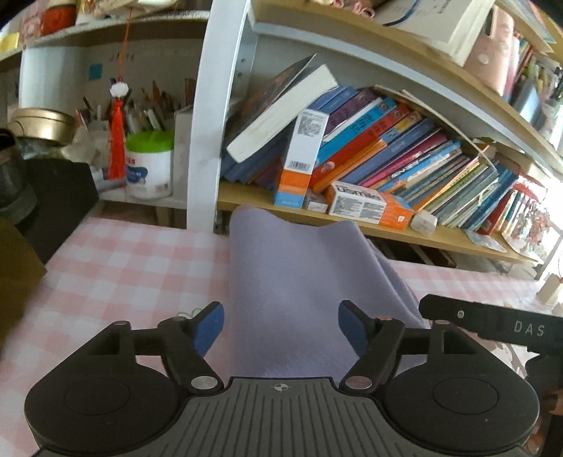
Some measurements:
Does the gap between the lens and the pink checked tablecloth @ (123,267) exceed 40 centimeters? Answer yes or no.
No

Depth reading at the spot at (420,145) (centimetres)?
38.2

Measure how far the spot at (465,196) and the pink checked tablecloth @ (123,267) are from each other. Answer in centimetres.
60.1

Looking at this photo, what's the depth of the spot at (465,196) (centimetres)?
44.2

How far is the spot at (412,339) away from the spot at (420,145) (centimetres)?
40.6

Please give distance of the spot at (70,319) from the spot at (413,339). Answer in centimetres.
27.5

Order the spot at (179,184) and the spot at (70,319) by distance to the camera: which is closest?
spot at (70,319)

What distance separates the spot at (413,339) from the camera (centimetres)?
8.2

